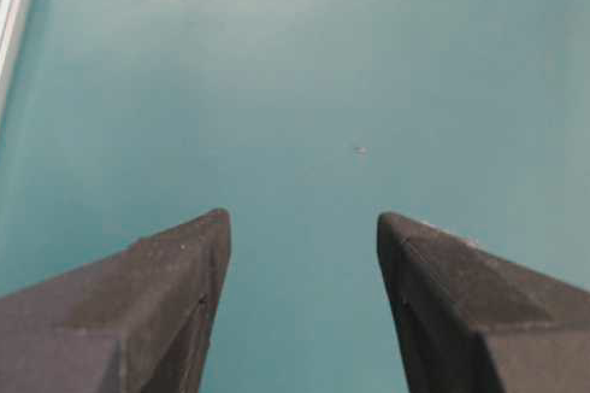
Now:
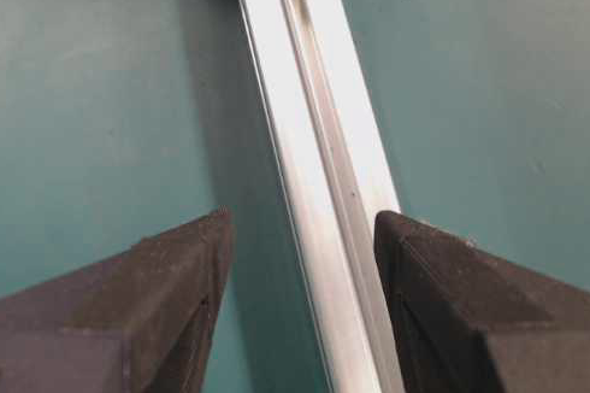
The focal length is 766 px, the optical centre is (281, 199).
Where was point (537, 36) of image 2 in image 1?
out of view
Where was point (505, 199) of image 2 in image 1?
out of view
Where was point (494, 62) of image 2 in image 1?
out of view
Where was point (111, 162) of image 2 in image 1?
[558, 24]
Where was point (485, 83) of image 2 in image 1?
out of view
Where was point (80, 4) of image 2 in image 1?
out of view
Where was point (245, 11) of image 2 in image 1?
out of view
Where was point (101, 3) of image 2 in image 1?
out of view
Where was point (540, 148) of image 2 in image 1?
out of view
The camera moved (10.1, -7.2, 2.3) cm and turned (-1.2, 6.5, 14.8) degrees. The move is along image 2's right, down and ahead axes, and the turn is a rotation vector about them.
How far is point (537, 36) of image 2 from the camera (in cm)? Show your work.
Same point in image 1: out of view, so can't triangulate
Estimated depth ≈ 26.3 cm
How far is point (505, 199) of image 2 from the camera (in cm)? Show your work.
Same point in image 1: out of view, so can't triangulate
Estimated depth ≈ 24.2 cm
